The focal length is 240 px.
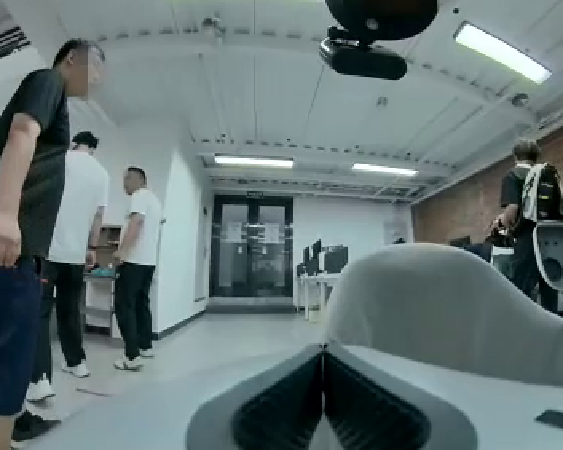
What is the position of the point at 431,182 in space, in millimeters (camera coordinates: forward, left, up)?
(4426, -3170, 924)

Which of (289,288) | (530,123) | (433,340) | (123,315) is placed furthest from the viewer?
(289,288)

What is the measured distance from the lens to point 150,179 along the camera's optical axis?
9.572 ft

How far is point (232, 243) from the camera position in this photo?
497.3 cm

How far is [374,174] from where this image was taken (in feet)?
14.60

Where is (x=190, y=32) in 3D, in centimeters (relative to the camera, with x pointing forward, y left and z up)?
(184.6, 90.0, 177.2)

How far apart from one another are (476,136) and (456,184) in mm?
1268

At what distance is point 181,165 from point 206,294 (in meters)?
2.71

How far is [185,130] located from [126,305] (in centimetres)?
264.4

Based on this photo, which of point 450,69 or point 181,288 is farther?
point 181,288

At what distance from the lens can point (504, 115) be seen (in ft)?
7.53

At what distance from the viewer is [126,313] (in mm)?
1753

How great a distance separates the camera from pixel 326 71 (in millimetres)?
2299

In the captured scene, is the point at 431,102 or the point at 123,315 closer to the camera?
the point at 123,315

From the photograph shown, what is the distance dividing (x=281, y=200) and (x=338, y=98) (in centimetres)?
284.7

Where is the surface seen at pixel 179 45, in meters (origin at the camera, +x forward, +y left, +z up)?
(1.794, 0.953, 1.580)

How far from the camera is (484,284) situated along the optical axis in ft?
0.94

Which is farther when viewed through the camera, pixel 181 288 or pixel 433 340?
pixel 181 288

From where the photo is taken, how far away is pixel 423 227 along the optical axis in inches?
195.35

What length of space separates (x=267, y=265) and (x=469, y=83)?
4.55 metres

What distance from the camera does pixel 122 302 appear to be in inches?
69.07

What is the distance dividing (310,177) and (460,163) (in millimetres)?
2997

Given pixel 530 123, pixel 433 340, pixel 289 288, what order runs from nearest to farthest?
pixel 433 340, pixel 530 123, pixel 289 288
